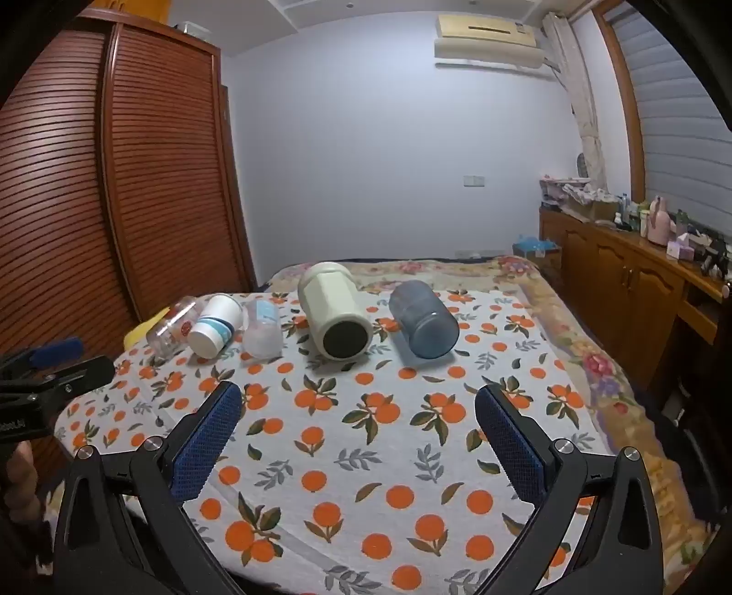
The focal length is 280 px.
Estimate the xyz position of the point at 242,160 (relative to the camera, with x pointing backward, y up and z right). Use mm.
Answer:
(-2166, 1290, -1048)

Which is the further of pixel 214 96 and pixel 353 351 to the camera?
pixel 214 96

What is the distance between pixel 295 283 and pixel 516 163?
1.953 meters

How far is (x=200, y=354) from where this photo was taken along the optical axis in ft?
1.185

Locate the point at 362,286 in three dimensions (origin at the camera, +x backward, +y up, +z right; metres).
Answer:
(-1.285, 0.075, 0.019)

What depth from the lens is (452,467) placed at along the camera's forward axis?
19.3 centimetres

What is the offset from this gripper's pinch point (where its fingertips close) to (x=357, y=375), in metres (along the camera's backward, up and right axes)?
(-0.189, -0.047, -0.003)

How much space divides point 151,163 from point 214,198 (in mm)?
441

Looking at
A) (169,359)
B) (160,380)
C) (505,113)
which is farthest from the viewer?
(505,113)

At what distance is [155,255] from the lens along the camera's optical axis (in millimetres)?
845

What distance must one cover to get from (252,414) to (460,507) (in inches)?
8.65

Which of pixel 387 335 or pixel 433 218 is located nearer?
pixel 387 335

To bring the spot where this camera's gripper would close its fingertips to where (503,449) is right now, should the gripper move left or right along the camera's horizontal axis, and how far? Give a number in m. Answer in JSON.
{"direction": "right", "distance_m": 0.049}

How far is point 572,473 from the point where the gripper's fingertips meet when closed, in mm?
99

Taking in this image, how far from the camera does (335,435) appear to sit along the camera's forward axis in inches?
9.41

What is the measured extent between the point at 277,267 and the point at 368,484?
255.1 centimetres

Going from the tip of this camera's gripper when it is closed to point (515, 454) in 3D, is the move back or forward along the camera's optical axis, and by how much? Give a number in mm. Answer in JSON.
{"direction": "back", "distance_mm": 59}

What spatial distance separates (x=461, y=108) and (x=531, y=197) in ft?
3.028

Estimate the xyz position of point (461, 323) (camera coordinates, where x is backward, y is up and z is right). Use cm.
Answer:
(-39.8, -3.0, 15.4)

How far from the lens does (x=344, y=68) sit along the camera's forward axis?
1.697 meters

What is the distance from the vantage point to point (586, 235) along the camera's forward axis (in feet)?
4.184

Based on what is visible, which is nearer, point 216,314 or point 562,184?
point 216,314

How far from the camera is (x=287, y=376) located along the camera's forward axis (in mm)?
326

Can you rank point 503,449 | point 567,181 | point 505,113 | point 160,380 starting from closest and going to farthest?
point 503,449, point 160,380, point 567,181, point 505,113

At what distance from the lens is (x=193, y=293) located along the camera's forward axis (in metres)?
1.063

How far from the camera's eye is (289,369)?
0.337 m

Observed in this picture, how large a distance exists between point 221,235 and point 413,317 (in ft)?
4.097
